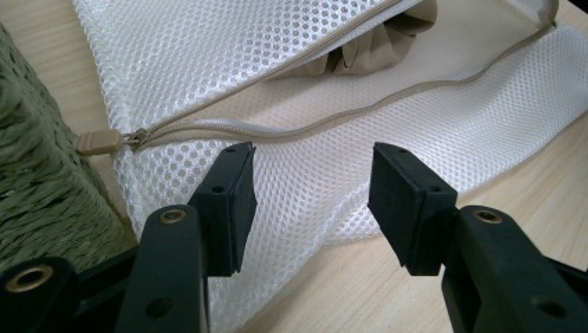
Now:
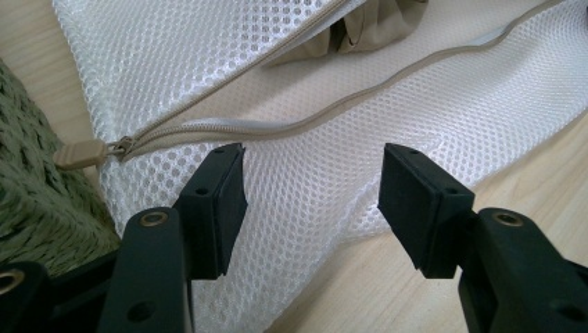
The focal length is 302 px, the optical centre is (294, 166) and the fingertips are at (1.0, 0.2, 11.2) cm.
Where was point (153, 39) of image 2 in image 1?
[170, 44]
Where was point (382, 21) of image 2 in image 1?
[374, 49]
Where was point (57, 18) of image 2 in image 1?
[77, 15]
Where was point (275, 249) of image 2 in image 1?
[267, 241]
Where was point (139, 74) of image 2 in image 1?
[155, 74]
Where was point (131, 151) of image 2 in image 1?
[145, 142]
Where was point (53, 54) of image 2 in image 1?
[66, 47]
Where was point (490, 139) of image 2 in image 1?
[460, 165]
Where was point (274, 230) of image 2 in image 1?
[267, 225]
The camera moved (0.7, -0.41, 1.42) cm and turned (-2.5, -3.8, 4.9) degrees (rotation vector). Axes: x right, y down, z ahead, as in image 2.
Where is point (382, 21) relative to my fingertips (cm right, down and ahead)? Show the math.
Match in image 1: (374, 49)
Lens distortion: small
Without the rotation = (374, 49) rotated by (2.5, 3.8, -4.9) degrees = (386, 24)
Disparity in x = 386 − 382 = 4 px, too small to triangulate
Depth ≈ 18.6 cm
Right of the camera = (x − centre x) × depth ÷ focal length = (382 − 294) × 18.6 ÷ 302 = 5.4 cm
Down from the camera = (y − centre y) × depth ÷ focal length = (21 − 166) × 18.6 ÷ 302 = -8.9 cm
From the fingertips = (right, down, depth) − fingertips = (5.4, -8.9, 18.6) − (1.0, 0.2, 11.2) = (4.4, -9.1, 7.4) cm
Between the fingers? no
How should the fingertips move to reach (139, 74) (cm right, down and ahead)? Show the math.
Match in image 1: (155, 74)
Lens distortion: small
Without the rotation = (155, 74) rotated by (2.5, 3.8, -4.9) degrees = (169, 74)
Disparity in x = 169 − 139 = 30 px
Pixels from centre = 169 − 294 = -125 px
Depth = (focal length × move right − pixels from centre × move ahead) ÷ disparity = (302 × 0.7 − (-125) × 1.42) ÷ 30 = (211.4 − (-177.5)) ÷ 30 = 388.9 ÷ 30 = 13.0 cm
Right of the camera = (x − centre x) × depth ÷ focal length = (139 − 294) × 13.0 ÷ 302 = -6.7 cm
Down from the camera = (y − centre y) × depth ÷ focal length = (74 − 166) × 13.0 ÷ 302 = -4.0 cm
From the fingertips = (right, down, depth) − fingertips = (-6.7, -4.0, 13.0) − (1.0, 0.2, 11.2) = (-7.7, -4.2, 1.8) cm
Between the fingers? no
